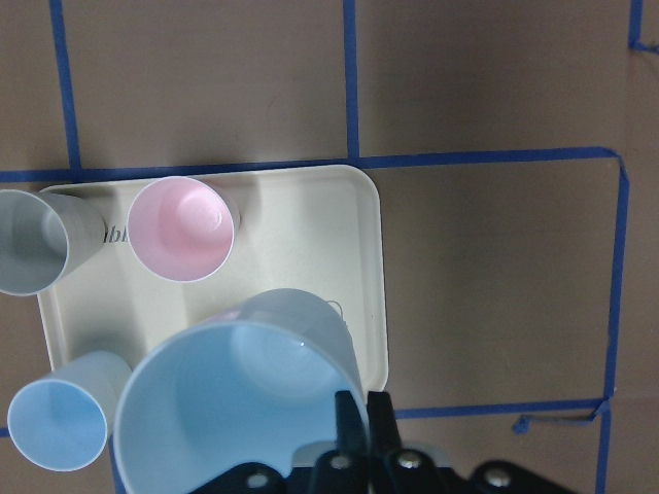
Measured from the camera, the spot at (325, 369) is 21.1 cm away.
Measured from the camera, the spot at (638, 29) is 39.7 cm away.
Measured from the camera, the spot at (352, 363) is 16.8 cm away.
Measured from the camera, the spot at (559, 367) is 45.4 cm away.
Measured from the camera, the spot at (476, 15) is 39.3 cm away.
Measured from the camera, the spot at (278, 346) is 21.5 cm away.
